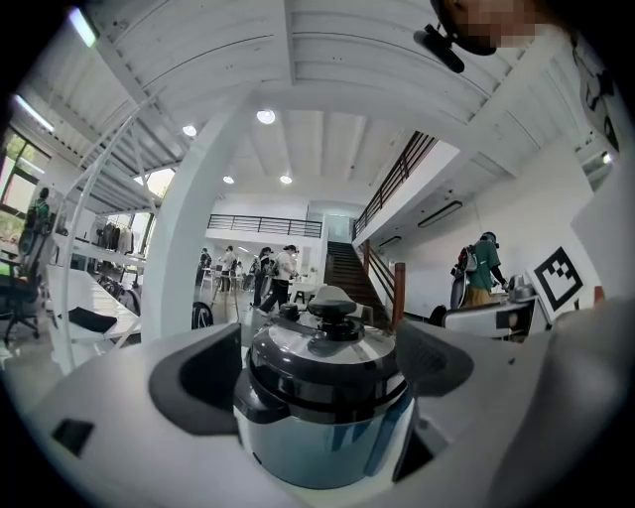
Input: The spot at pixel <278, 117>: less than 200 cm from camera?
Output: nope
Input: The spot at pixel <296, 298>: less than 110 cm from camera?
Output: nope
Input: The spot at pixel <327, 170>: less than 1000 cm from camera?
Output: yep
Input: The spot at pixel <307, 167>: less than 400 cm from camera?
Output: nope
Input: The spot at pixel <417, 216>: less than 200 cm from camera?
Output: nope
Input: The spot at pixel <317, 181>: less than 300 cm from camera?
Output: nope
